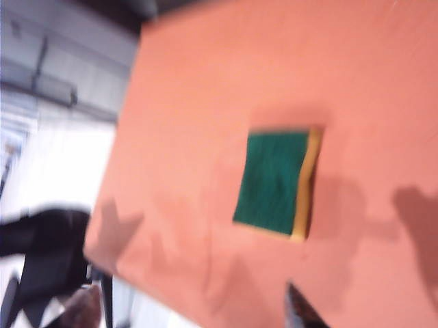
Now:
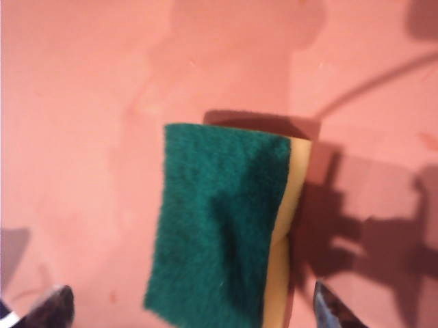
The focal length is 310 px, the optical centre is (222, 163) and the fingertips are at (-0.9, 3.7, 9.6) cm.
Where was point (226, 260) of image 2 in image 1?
[277, 190]
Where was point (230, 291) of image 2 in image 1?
[279, 202]
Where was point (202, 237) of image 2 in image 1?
[265, 180]
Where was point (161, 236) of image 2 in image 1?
[243, 184]
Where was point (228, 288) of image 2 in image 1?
[278, 202]
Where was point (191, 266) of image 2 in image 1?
[260, 194]
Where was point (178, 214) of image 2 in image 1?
[253, 172]
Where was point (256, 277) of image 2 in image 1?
[292, 197]
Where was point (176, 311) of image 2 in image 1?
[251, 216]
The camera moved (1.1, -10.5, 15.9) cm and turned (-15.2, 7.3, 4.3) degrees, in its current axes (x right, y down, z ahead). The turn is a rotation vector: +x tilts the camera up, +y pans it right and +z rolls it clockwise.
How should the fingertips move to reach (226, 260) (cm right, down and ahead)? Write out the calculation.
Same point in image 1: (277, 190)
Lens distortion: small
Without the rotation = (277, 190) rotated by (15.2, -7.3, -4.3) degrees = (236, 105)
Shift in y = 105 - 260 = -155 px
Pixels from centre = 105 - 163 = -58 px
Depth = (focal length × move down - pixels from centre × move ahead) / shift = (310 × (-10.5) - (-58) × 15.9) / (-155) = (-3255 - (-922.2)) / (-155) = -2332.8 / (-155) = 15.1 cm
Right of the camera = (x - centre x) × depth / focal length = (226 - 222) × 15.1 / 310 = 0.2 cm
Down from the camera = (y - centre y) × depth / focal length = (260 - 163) × 15.1 / 310 = 4.7 cm
From the fingertips = (right, down, depth) - fingertips = (0.2, 4.7, 15.1) - (-0.9, 3.7, 9.6) = (1.1, 1.0, 5.5) cm
If I closed now, would that point be between the fingertips? no
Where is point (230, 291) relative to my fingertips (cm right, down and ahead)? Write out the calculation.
Same point in image 1: (279, 202)
Lens distortion: small
Without the rotation = (279, 202) rotated by (15.2, -7.3, -4.3) degrees = (238, 116)
Shift in y = 116 - 291 = -175 px
Pixels from centre = 116 - 163 = -47 px
Depth = (focal length × move down - pixels from centre × move ahead) / shift = (310 × (-10.5) - (-47) × 15.9) / (-175) = (-3255 - (-747.3)) / (-175) = -2507.7 / (-175) = 14.3 cm
Right of the camera = (x - centre x) × depth / focal length = (230 - 222) × 14.3 / 310 = 0.4 cm
Down from the camera = (y - centre y) × depth / focal length = (291 - 163) × 14.3 / 310 = 5.9 cm
From the fingertips = (right, down, depth) - fingertips = (0.4, 5.9, 14.3) - (-0.9, 3.7, 9.6) = (1.3, 2.2, 4.7) cm
If I closed now, would that point be between the fingertips? no
